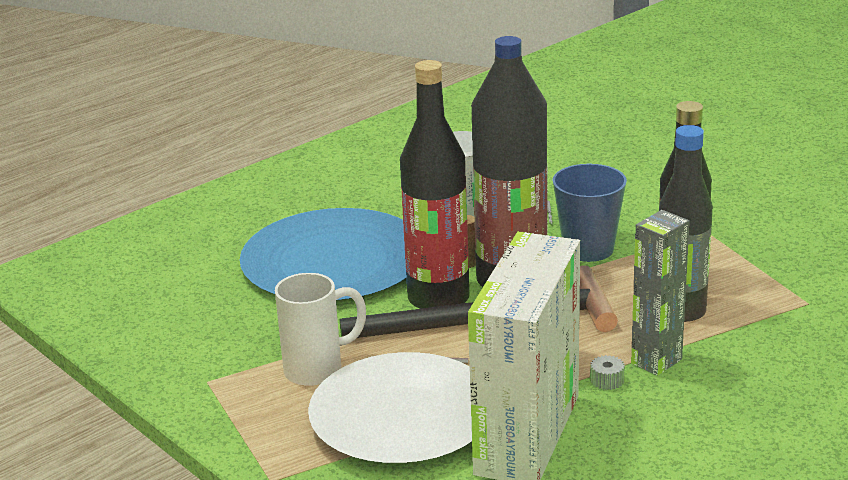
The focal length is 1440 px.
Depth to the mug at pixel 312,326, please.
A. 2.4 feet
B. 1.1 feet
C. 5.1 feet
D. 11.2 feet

C.

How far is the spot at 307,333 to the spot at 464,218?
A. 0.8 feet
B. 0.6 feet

A.

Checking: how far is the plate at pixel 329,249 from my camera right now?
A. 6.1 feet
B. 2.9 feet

A.

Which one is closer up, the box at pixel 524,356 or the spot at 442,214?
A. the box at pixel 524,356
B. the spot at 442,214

A.

